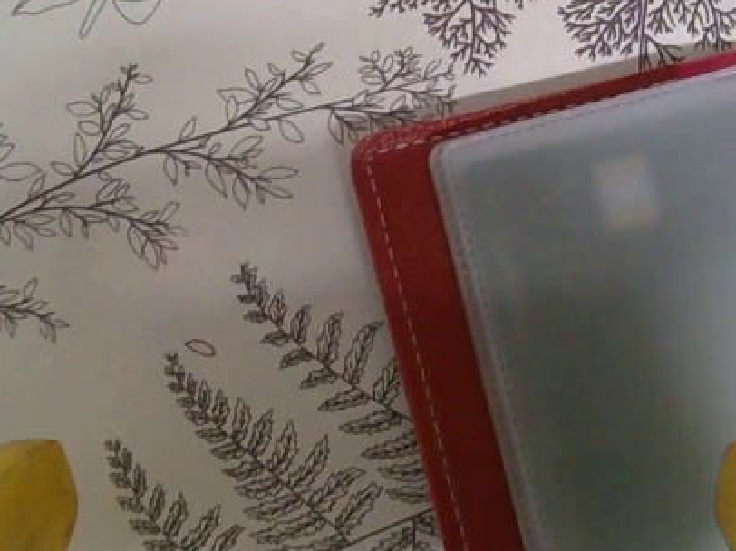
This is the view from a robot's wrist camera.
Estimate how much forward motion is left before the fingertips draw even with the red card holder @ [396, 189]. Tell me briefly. It's 4.0 cm.
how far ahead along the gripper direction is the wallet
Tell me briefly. The wallet is 3.5 cm ahead.
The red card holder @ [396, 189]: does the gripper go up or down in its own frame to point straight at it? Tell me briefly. You'd move up.
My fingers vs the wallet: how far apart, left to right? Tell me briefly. My estimate is 3.9 cm right.
